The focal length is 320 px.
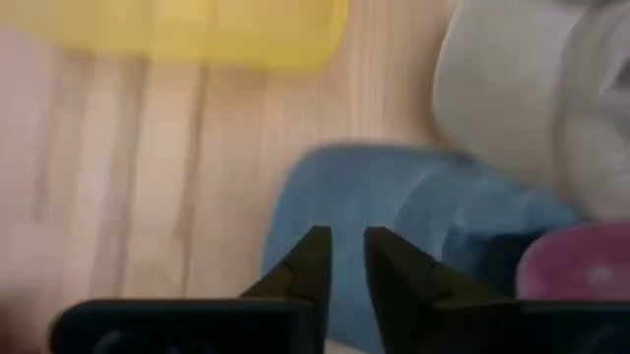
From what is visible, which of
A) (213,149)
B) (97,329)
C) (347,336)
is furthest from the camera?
(213,149)

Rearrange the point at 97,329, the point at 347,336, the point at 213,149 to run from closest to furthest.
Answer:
the point at 97,329
the point at 347,336
the point at 213,149

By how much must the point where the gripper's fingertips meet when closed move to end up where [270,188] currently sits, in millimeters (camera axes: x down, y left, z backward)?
(-11, 45, -126)

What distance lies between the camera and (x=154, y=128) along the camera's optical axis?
240 mm

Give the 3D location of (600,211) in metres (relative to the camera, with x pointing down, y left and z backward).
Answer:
(0.021, -0.176, -0.194)

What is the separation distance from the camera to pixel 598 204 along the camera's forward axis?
0.194m

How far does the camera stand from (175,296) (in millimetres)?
228

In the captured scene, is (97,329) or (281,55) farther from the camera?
(281,55)

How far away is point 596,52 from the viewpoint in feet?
0.622

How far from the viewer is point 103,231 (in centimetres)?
23.3

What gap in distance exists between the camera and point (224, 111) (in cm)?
24.1

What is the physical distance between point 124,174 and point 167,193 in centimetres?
3.6

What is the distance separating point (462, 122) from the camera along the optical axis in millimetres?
224

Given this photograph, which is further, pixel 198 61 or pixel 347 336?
pixel 198 61

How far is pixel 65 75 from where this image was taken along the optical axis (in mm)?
244

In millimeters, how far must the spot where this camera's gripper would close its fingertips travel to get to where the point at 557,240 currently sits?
138

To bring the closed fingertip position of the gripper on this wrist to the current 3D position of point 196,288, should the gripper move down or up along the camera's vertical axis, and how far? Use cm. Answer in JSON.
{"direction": "down", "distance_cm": 6.2}

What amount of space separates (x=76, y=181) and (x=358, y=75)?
22.8 centimetres

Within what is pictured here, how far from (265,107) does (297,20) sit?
0.074 metres

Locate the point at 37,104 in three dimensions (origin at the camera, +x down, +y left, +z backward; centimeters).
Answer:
(-5.6, 21.5, -24.2)

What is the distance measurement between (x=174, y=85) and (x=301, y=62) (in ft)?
0.328

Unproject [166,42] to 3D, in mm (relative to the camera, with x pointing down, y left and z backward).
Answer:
(-105, 116, -245)

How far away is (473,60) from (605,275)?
145mm

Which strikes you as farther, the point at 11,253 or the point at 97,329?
the point at 11,253

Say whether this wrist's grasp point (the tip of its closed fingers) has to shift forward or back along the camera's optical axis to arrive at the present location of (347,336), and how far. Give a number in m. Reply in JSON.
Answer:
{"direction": "forward", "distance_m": 0.103}

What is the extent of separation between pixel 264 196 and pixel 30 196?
0.176 meters

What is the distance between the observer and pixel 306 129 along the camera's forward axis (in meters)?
0.239
